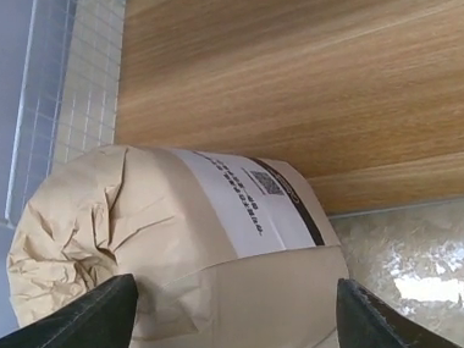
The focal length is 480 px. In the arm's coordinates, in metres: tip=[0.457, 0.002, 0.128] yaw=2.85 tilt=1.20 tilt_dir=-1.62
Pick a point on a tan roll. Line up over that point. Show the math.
Tan roll: pixel (181, 270)
Spot straight below the gripper: (271, 298)
Error right in the image ≈ -0.014 m
Error up in the image ≈ 0.006 m
Image right, in the arm's axes = (cos(yaw), sin(yaw)) = (cos(2.85), sin(2.85)) = (-0.958, 0.287)
Image up, in the arm's axes = (-sin(yaw), cos(yaw)) = (-0.287, -0.958)
Move = error right × image right + error up × image up = -0.014 × (-0.958, 0.287) + 0.006 × (-0.287, -0.958) = (0.012, -0.010) m
New position = tip + move = (0.457, 0.002) + (0.012, -0.010) = (0.469, -0.008) m
Length of the move = √(0.012² + (-0.010)²) = 0.016 m
Lined up already (within 0.02 m)? 0.016 < 0.02, so yes
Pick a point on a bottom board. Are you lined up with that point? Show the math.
Bottom board: pixel (375, 62)
Spot straight below the gripper: (271, 298)
Error right in the image ≈ 0.026 m
Error up in the image ≈ 0.127 m
Image right, in the arm's axes = (cos(yaw), sin(yaw)) = (cos(2.85), sin(2.85)) = (-0.958, 0.287)
Image up, in the arm's axes = (-sin(yaw), cos(yaw)) = (-0.287, -0.958)
Move = error right × image right + error up × image up = 0.026 × (-0.958, 0.287) + 0.127 × (-0.287, -0.958) = (-0.061, -0.114) m
New position = tip + move = (0.457, 0.002) + (-0.061, -0.114) = (0.396, -0.112) m
Length of the move = √((-0.061)² + (-0.114)²) = 0.129 m
Lined up (within 0.02 m)? 0.129 ≥ 0.02, so no
